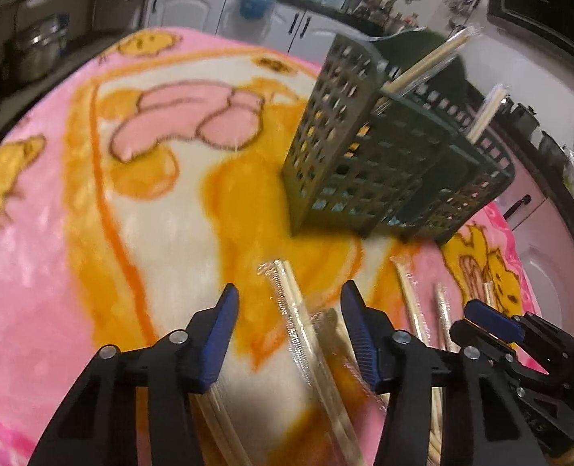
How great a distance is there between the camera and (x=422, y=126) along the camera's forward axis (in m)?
0.107

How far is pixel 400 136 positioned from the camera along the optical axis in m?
0.112

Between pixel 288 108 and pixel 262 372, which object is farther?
pixel 288 108

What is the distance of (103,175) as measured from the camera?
13.7cm

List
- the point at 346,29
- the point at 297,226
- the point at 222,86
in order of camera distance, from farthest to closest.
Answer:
1. the point at 346,29
2. the point at 222,86
3. the point at 297,226

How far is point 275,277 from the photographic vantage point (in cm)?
14.2

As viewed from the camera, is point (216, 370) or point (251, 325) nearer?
point (216, 370)

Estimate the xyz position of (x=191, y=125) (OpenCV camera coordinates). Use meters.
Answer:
(-0.086, -0.097, 0.197)

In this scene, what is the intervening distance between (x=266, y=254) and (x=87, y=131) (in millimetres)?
194

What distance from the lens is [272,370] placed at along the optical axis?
111mm

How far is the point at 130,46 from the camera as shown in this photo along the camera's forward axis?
27.9 cm

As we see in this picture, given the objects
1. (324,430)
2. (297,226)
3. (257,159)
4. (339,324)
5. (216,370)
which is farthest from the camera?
(257,159)

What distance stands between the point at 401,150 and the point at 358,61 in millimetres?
54

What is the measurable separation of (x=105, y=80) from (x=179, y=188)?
0.231 meters

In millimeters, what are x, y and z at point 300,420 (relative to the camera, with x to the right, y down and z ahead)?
(7, 94, 99)

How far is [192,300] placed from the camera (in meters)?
0.118

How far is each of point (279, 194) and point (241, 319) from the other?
0.097m

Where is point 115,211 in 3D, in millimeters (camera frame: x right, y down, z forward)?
(-106, -13, 128)

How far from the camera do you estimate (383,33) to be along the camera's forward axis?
1012 mm

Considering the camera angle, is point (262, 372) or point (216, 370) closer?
point (216, 370)

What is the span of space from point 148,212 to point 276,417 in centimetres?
13.5

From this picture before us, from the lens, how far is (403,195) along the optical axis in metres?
0.156

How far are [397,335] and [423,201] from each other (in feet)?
0.434
